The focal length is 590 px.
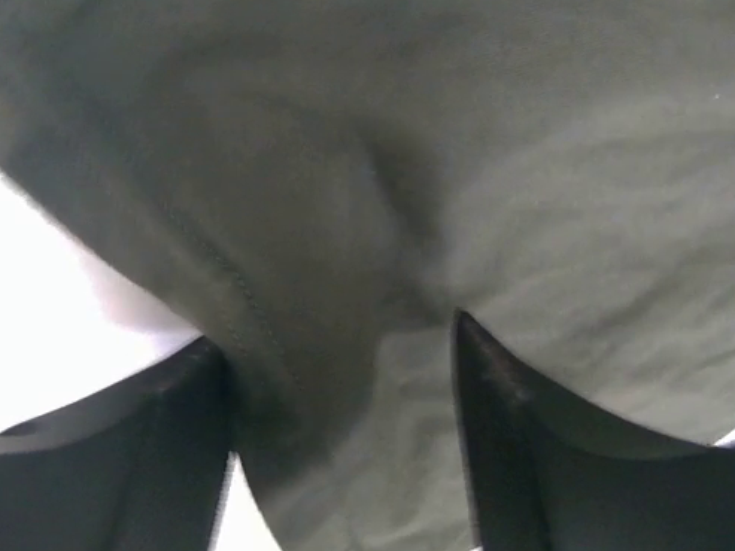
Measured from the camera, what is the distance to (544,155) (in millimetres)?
140

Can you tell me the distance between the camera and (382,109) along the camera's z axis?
0.403 ft

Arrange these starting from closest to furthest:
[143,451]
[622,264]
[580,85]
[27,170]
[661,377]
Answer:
1. [143,451]
2. [27,170]
3. [580,85]
4. [622,264]
5. [661,377]

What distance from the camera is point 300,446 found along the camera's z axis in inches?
5.45

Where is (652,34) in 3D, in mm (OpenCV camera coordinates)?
(72, -61, 143)

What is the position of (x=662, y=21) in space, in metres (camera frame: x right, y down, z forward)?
(0.075, -0.065, 0.144)

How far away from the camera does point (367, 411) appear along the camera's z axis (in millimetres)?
146

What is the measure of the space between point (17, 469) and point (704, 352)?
212mm

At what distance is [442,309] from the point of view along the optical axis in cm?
15.1

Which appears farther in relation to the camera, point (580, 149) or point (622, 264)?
point (622, 264)

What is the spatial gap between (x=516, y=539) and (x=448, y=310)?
0.245ft

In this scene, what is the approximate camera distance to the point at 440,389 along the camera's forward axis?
0.155 meters

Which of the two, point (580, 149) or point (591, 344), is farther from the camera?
point (591, 344)

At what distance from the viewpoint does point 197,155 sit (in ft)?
0.370

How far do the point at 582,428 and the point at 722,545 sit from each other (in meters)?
0.037

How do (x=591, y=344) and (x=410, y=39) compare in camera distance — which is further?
(x=591, y=344)

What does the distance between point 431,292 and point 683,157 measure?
8.7 centimetres

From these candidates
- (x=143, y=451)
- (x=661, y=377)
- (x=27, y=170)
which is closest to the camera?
(x=143, y=451)

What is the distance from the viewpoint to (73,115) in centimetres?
10.4

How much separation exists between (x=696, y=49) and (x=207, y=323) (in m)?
0.141

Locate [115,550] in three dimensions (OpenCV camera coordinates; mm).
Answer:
(-32, 34, 73)

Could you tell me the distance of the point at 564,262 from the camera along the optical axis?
161mm
